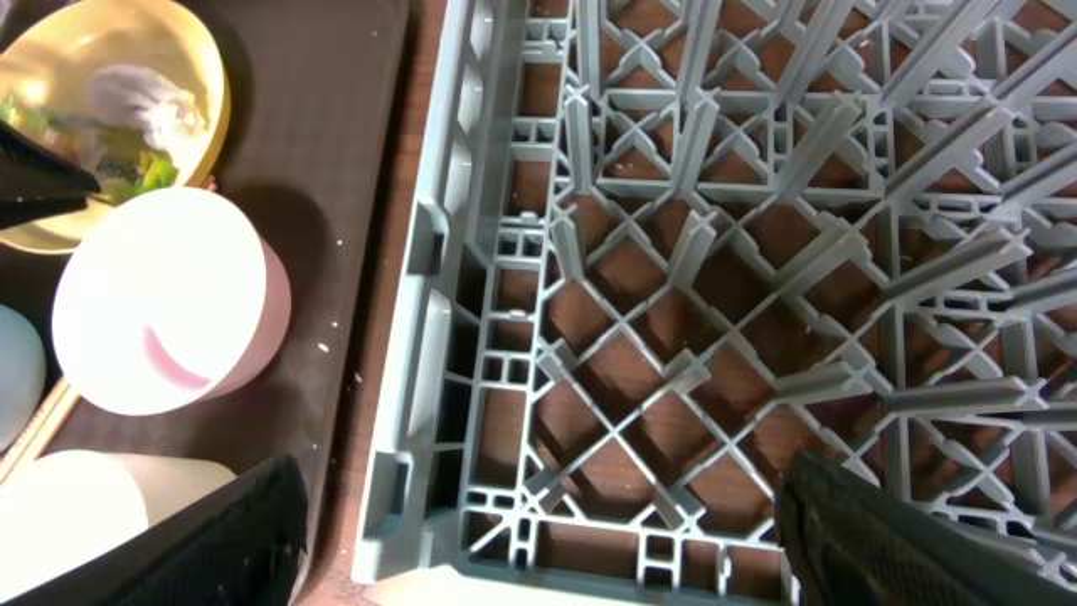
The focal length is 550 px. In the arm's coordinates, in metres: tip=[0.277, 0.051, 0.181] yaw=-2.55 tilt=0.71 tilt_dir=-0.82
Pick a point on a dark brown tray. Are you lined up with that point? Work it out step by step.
Dark brown tray: pixel (312, 49)
Going straight down, the gripper lands at: (585, 469)
Error right in the picture ≈ -0.178 m
Error up in the picture ≈ 0.266 m
Picture right, in the arm's axes = (cos(yaw), sin(yaw)) = (cos(-2.55), sin(-2.55)) = (-0.830, -0.558)
Picture up, in the arm's axes = (-sin(yaw), cos(yaw)) = (0.558, -0.830)
Move = error right × picture right + error up × picture up = -0.178 × (-0.830, -0.558) + 0.266 × (0.558, -0.830) = (0.296, -0.121) m
Goal = tip + move = (0.277, 0.051) + (0.296, -0.121) = (0.573, -0.070) m
Distance to move = √(0.296² + (-0.121)²) = 0.320 m
Lined up (within 0.02 m)? 0.320 ≥ 0.02, so no
